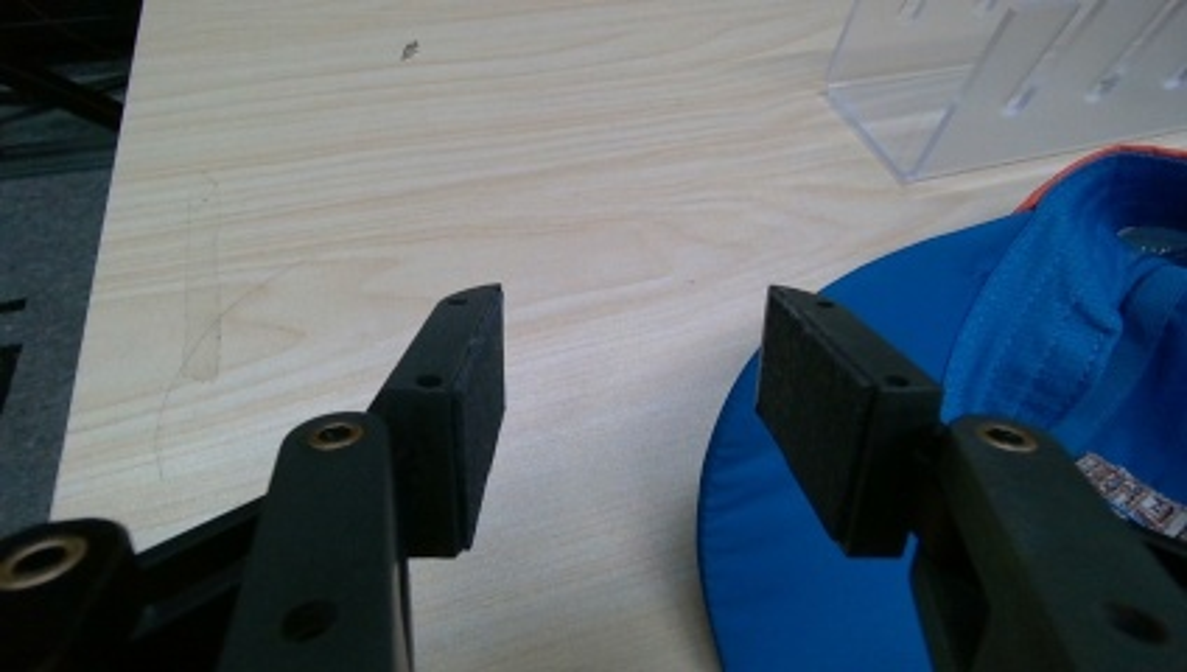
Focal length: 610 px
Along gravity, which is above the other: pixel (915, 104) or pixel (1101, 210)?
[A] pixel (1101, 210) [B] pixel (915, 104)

A

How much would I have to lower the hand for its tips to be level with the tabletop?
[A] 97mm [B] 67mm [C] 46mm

B

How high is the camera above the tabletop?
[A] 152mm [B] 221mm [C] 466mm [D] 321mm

A

